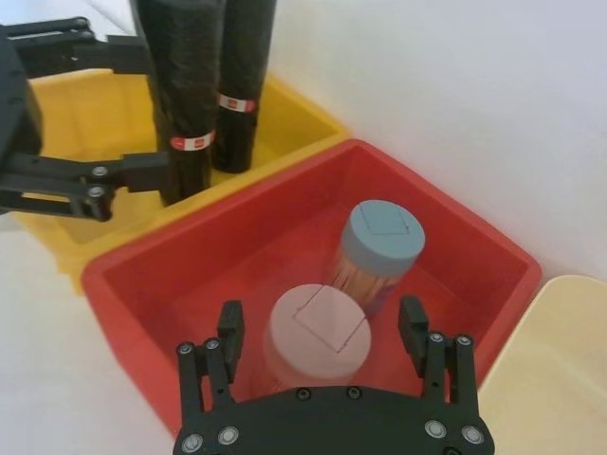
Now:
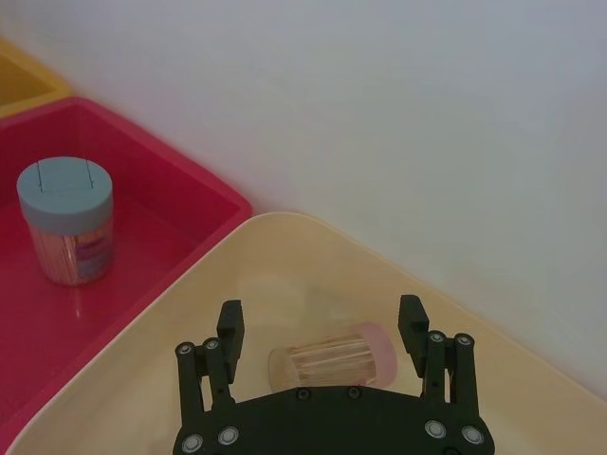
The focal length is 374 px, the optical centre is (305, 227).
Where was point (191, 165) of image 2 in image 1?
[470, 212]
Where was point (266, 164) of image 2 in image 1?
[556, 218]
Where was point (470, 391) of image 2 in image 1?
on the gripper
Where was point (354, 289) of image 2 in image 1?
out of view
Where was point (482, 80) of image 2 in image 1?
out of view
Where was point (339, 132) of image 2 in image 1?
out of view
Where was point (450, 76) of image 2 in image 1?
out of view
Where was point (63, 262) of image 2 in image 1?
[360, 298]
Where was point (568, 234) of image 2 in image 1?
out of view
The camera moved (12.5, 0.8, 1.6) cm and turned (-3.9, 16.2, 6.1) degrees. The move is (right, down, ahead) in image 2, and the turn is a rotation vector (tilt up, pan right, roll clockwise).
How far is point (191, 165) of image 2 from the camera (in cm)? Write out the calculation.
Match in image 1: (470, 212)
Lens distortion: small
With the camera's turn undone = (470, 212) rotated by (3.9, -16.2, -6.1) degrees = (352, 178)
Parallax in x = 352 − 191 = 161 px
Pixels from centre = 352 − 305 = 47 px
Depth = (focal length × move right − pixels from centre × move ahead) ÷ parallax = (374 × 12.5 − 47 × 1.6) ÷ 161 = (4675 − 75.2) ÷ 161 = 4599.8 ÷ 161 = 28.6 cm
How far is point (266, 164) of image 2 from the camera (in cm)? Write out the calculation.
Match in image 1: (556, 218)
Lens distortion: small
With the camera's turn undone = (556, 218) rotated by (3.9, -16.2, -6.1) degrees = (422, 177)
Parallax in x = 422 − 266 = 156 px
Pixels from centre = 422 − 305 = 117 px
Depth = (focal length × move right − pixels from centre × move ahead) ÷ parallax = (374 × 12.5 − 117 × 1.6) ÷ 156 = (4675 − 187.2) ÷ 156 = 4487.8 ÷ 156 = 28.8 cm
